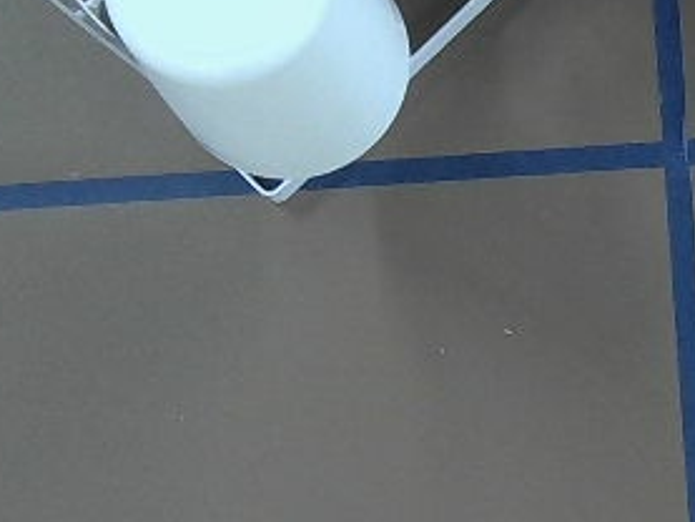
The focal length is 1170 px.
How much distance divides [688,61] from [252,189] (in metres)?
0.174

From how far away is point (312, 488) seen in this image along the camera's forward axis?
441mm

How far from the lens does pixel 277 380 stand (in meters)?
0.449

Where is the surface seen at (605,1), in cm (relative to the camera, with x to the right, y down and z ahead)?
(9.9, -10.0, 44.4)

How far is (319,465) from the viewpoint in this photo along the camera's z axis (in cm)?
44.2

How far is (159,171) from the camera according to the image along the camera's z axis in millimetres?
468

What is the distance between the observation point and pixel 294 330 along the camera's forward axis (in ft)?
1.477

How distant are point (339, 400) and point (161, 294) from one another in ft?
0.262

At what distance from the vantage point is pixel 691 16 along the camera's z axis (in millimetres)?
436

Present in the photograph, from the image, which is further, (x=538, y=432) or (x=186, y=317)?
(x=186, y=317)

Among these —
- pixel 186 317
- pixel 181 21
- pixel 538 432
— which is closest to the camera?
pixel 181 21

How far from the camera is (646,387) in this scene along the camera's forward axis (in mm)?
422

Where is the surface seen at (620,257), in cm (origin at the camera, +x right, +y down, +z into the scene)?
(10.2, -0.2, 43.0)

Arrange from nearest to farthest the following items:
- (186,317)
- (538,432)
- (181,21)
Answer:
(181,21) < (538,432) < (186,317)

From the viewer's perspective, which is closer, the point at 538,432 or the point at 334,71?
the point at 334,71

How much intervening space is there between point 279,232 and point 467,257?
0.073 m

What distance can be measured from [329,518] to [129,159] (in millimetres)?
159

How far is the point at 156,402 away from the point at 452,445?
114 mm

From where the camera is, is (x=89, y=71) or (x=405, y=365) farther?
(x=89, y=71)

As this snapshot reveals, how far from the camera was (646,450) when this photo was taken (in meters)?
0.419

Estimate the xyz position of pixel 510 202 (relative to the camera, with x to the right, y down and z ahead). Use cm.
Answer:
(6.2, -2.3, 44.1)

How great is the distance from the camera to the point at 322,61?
30.6 centimetres

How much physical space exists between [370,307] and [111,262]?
0.333 ft
